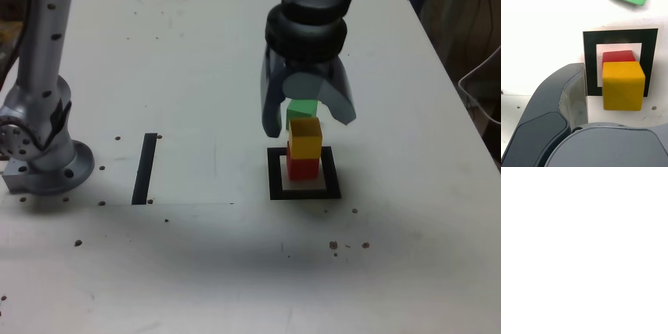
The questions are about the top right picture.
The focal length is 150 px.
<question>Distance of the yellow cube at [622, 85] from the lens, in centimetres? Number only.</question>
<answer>14.6</answer>
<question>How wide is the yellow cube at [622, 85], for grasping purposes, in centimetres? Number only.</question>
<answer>4.0</answer>
